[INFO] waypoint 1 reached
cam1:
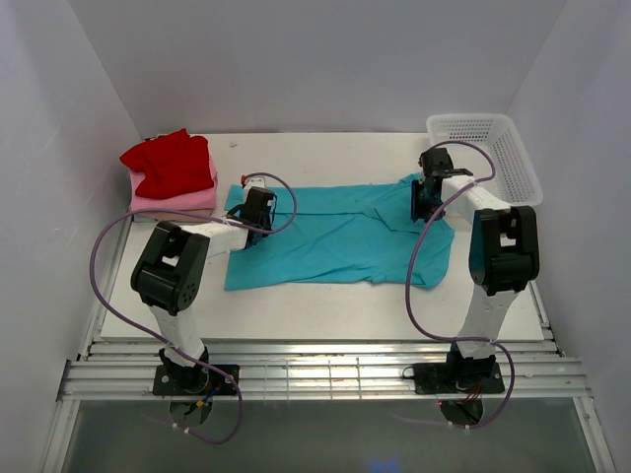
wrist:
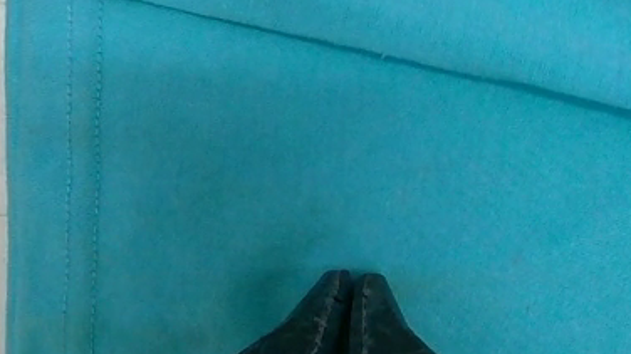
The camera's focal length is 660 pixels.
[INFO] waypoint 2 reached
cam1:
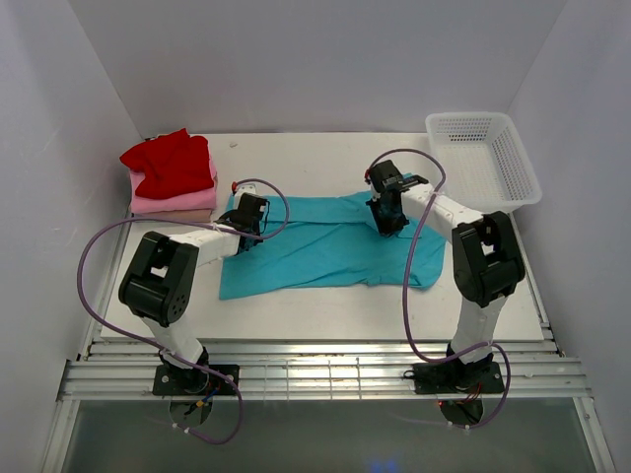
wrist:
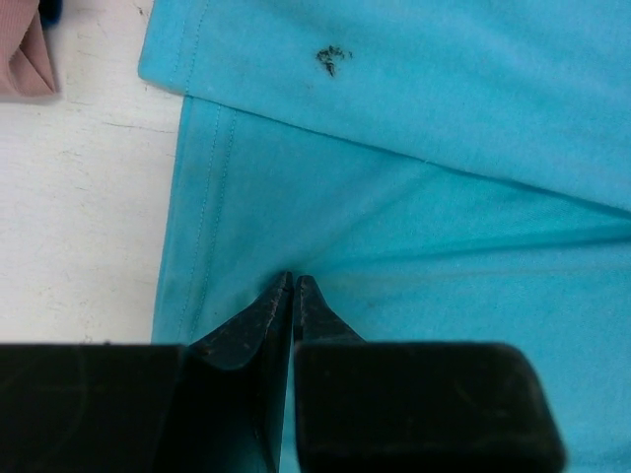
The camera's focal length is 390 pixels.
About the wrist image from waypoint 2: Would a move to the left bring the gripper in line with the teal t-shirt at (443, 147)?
No.
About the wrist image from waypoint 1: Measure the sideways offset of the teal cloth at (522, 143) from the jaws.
0.04 m to the right.
